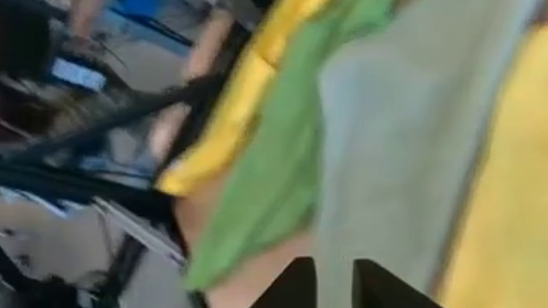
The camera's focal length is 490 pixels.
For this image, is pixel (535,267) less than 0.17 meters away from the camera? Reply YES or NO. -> NO
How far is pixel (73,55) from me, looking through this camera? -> Around 2.354 meters
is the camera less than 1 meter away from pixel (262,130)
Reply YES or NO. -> YES
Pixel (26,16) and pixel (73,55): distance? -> Around 0.244 meters
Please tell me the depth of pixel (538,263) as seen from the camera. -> Around 0.291 meters
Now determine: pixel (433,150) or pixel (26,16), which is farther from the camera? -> Pixel (26,16)
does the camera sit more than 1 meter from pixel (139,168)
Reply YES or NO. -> NO
